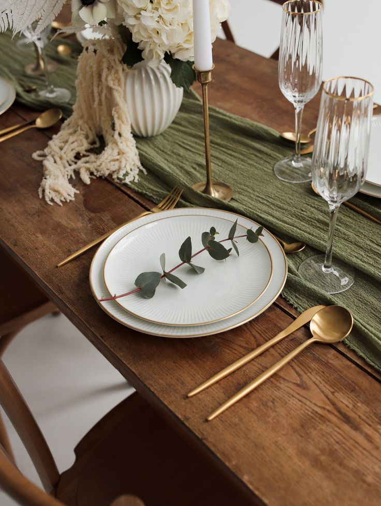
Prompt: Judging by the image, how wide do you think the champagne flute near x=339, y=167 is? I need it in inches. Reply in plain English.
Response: The width of the champagne flute near x=339, y=167 is 2.4 inches.

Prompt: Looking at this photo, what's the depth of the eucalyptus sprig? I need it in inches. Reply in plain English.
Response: In camera coordinates, the eucalyptus sprig has a depth of 42.2 inches.

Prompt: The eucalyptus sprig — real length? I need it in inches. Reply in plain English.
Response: The maximum extent of the eucalyptus sprig is roughly 8.9 inches.

